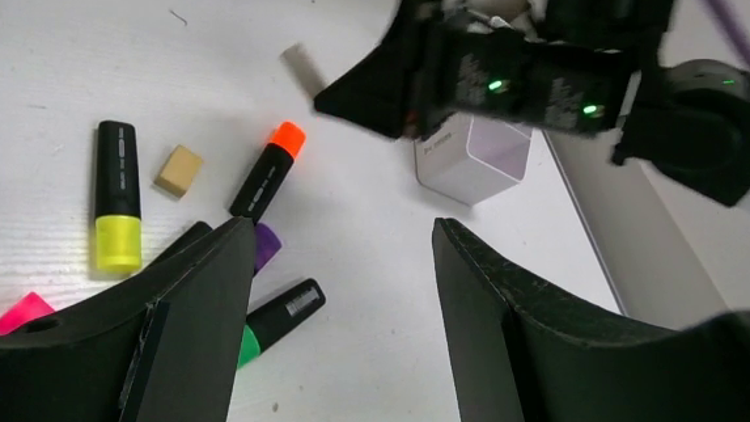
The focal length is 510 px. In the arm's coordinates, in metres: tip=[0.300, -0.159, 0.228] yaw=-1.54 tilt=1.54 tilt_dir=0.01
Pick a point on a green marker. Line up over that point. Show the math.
Green marker: pixel (289, 308)
Spot straight below the gripper: (116, 384)
Offset right in the picture ≈ 0.101 m
Offset up in the picture ≈ 0.066 m
Picture right, in the arm's axes = (cos(yaw), sin(yaw)) = (cos(-1.54), sin(-1.54)) = (0.031, -1.000)
Picture up, in the arm's axes = (-sin(yaw), cos(yaw)) = (1.000, 0.031)
Move = offset right × picture right + offset up × picture up = 0.101 × (0.031, -1.000) + 0.066 × (1.000, 0.031) = (0.069, -0.099) m
New position = tip + move = (0.300, -0.159) + (0.069, -0.099) = (0.369, -0.258) m
Length of the move = √(0.069² + (-0.099)²) = 0.121 m
Lined up before the move (within 0.02 m)? 0.121 ≥ 0.02, so no
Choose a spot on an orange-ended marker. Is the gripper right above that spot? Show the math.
Orange-ended marker: pixel (270, 171)
Spot straight below the gripper: (116, 384)
Offset right in the picture ≈ 0.068 m
Offset up in the picture ≈ 0.171 m
Picture right, in the arm's axes = (cos(yaw), sin(yaw)) = (cos(-1.54), sin(-1.54)) = (0.031, -1.000)
Picture up, in the arm's axes = (-sin(yaw), cos(yaw)) = (1.000, 0.031)
Move = offset right × picture right + offset up × picture up = 0.068 × (0.031, -1.000) + 0.171 × (1.000, 0.031) = (0.173, -0.063) m
New position = tip + move = (0.300, -0.159) + (0.173, -0.063) = (0.473, -0.222) m
Length of the move = √(0.173² + (-0.063)²) = 0.184 m
Lined up (within 0.02 m)? 0.184 ≥ 0.02, so no
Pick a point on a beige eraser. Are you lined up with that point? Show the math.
Beige eraser: pixel (179, 171)
Spot straight below the gripper: (116, 384)
Offset right in the picture ≈ 0.000 m
Offset up in the picture ≈ 0.142 m
Picture right, in the arm's axes = (cos(yaw), sin(yaw)) = (cos(-1.54), sin(-1.54)) = (0.031, -1.000)
Picture up, in the arm's axes = (-sin(yaw), cos(yaw)) = (1.000, 0.031)
Move = offset right × picture right + offset up × picture up = 0.000 × (0.031, -1.000) + 0.142 × (1.000, 0.031) = (0.142, 0.004) m
New position = tip + move = (0.300, -0.159) + (0.142, 0.004) = (0.442, -0.155) m
Length of the move = √(0.142² + 0.004²) = 0.142 m
Lined up (within 0.02 m)? 0.142 ≥ 0.02, so no
